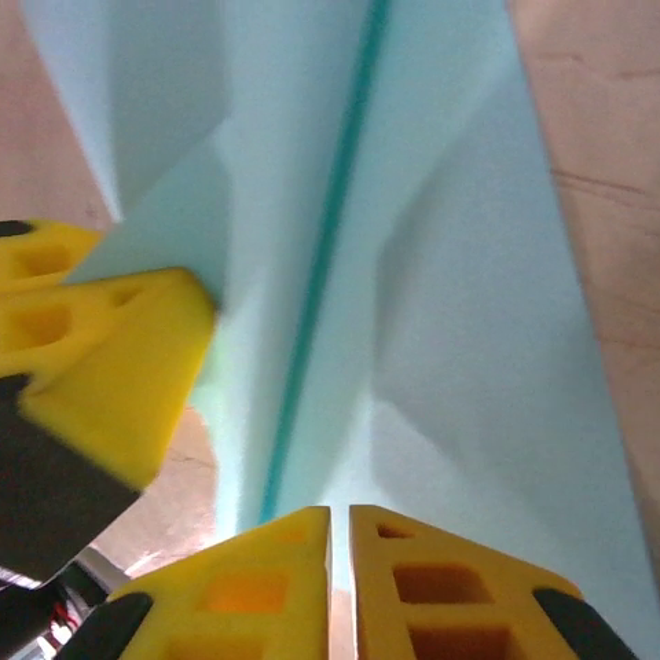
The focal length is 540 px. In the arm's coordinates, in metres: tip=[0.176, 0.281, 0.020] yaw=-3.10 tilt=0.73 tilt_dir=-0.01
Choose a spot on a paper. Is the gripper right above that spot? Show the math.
Paper: pixel (447, 206)
Spot straight below the gripper: (380, 500)
Offset right in the picture ≈ 0.011 m
Offset up in the picture ≈ 0.057 m
Picture right, in the arm's axes = (cos(yaw), sin(yaw)) = (cos(-3.10), sin(-3.10)) = (-0.999, -0.042)
Picture up, in the arm's axes = (-sin(yaw), cos(yaw)) = (0.042, -0.999)
Move = offset right × picture right + offset up × picture up = 0.011 × (-0.999, -0.042) + 0.057 × (0.042, -0.999) = (-0.009, -0.057) m
Goal = tip + move = (0.176, 0.281) + (-0.009, -0.057) = (0.167, 0.224) m
Length of the move = √((-0.009)² + (-0.057)²) = 0.058 m
Lined up (within 0.02 m)? 0.058 ≥ 0.02, so no
